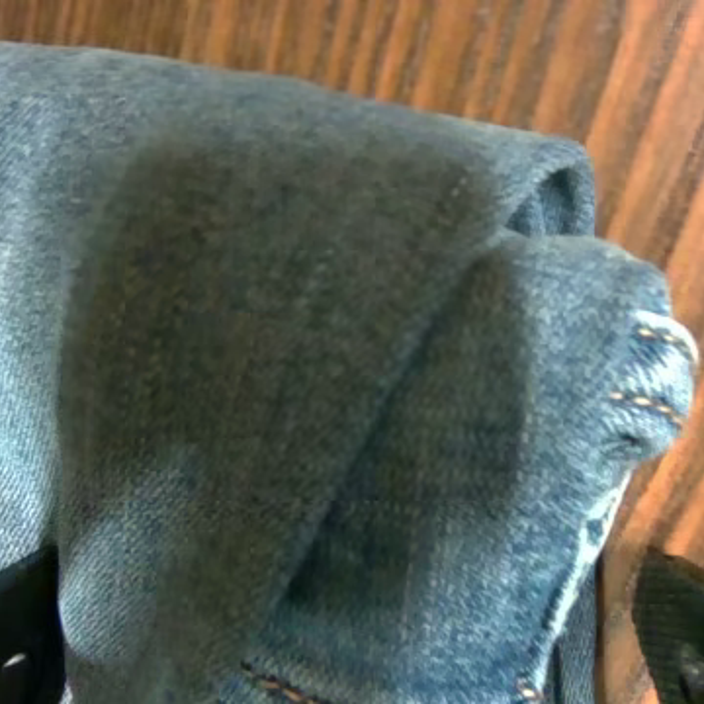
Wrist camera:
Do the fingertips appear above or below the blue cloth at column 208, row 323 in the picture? Below.
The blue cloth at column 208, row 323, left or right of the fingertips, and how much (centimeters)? Left by 1.6 centimeters.
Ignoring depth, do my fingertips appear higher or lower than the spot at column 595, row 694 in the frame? Higher.
